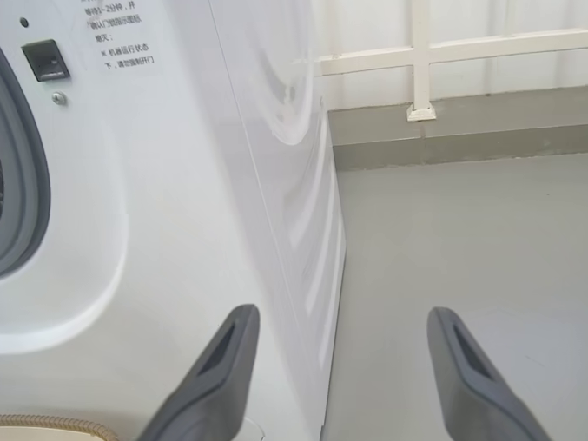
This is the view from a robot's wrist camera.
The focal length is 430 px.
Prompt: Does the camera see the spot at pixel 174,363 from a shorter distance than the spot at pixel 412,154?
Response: yes

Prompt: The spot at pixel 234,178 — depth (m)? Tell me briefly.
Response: Maybe 0.281 metres.

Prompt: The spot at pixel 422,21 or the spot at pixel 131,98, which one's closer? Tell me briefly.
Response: Looks like the spot at pixel 131,98.

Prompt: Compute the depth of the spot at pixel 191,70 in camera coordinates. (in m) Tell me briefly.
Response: 0.236 metres, roughly.

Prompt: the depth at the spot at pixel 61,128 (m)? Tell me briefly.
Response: 0.290 metres.

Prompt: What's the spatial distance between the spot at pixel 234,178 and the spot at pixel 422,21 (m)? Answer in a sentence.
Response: I'd say 0.792 metres.

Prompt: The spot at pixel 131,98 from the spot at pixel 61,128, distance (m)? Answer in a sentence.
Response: It's about 0.075 metres.

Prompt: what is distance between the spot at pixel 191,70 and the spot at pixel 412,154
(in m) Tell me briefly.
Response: About 0.813 metres, straight-line.

